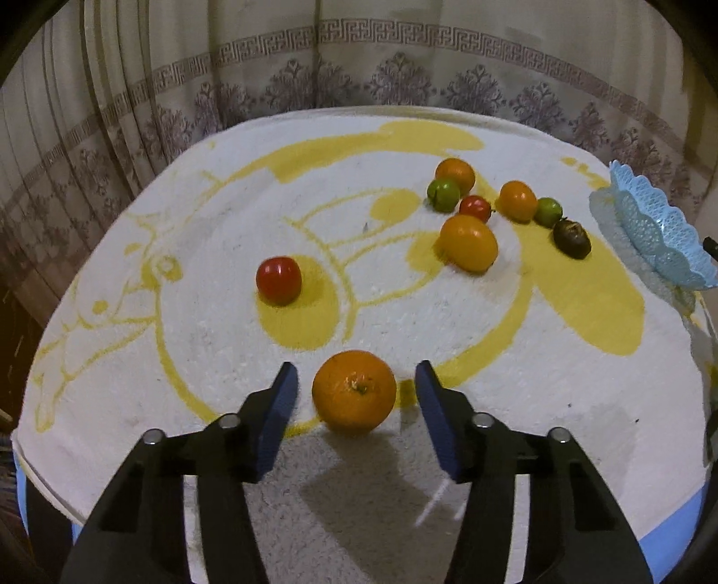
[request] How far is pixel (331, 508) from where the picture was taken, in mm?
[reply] 99 mm.
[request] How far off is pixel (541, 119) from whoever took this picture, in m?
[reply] 0.41 m.
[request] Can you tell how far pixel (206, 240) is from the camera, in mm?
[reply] 209 mm.
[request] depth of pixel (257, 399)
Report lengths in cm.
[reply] 9 cm.
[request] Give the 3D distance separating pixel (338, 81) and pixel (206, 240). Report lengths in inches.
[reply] 16 in.
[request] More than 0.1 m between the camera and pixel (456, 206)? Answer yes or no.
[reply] Yes.
